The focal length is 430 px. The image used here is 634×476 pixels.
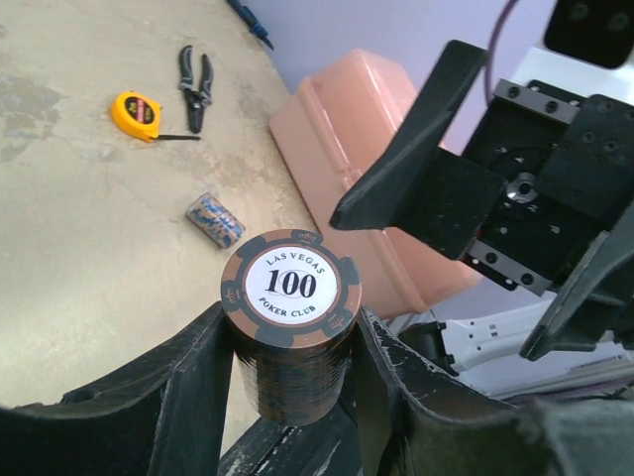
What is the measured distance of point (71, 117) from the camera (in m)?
0.48

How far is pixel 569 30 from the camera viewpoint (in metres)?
0.21

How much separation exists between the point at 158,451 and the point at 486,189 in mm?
194

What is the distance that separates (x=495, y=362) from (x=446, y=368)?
0.37 meters

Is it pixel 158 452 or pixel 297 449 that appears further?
pixel 297 449

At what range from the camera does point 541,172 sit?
20.5 cm

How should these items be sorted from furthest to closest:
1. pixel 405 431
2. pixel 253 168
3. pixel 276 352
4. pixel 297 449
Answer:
pixel 253 168 > pixel 297 449 > pixel 276 352 > pixel 405 431

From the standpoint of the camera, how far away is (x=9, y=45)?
0.46 m

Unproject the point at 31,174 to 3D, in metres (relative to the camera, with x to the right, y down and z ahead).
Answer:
(-0.284, -0.063, 0.420)

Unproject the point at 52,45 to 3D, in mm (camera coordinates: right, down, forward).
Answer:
(-313, -227, 499)

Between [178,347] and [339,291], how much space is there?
4.6 centimetres

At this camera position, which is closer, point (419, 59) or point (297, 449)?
point (297, 449)

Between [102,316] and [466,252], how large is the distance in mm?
351

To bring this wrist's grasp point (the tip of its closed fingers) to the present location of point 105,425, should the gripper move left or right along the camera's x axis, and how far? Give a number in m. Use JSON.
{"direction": "left", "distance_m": 0.019}

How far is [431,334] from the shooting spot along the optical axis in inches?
23.26

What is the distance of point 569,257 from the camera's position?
0.693 ft

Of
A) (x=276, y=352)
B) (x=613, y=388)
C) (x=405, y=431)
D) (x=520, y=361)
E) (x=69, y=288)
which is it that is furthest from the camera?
(x=520, y=361)

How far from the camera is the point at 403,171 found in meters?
0.20

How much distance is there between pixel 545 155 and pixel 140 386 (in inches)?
8.38

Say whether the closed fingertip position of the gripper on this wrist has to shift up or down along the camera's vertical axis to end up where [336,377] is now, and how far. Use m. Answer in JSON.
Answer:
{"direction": "down", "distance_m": 0.020}

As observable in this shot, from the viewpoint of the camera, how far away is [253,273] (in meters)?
0.12

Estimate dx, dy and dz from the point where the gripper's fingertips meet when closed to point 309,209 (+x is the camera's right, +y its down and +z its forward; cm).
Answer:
(-0.5, -7.5, 60.6)

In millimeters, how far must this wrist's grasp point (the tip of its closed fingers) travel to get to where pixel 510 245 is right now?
135

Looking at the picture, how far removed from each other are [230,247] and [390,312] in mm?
298

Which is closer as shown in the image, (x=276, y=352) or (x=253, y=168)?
(x=276, y=352)

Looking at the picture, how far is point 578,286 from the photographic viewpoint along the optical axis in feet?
0.48

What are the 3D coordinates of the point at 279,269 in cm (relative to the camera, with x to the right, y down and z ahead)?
(-1.1, 0.9, 12.4)
